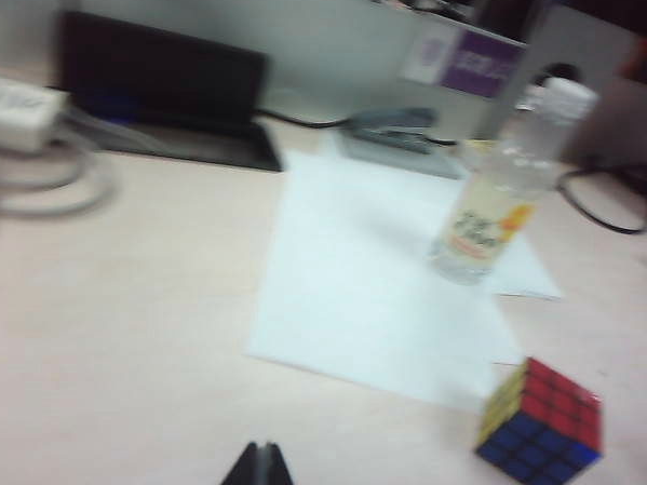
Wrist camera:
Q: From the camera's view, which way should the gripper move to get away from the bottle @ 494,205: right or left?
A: left
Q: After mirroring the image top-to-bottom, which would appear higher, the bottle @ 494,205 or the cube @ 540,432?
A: the cube
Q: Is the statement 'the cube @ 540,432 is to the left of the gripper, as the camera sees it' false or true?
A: false
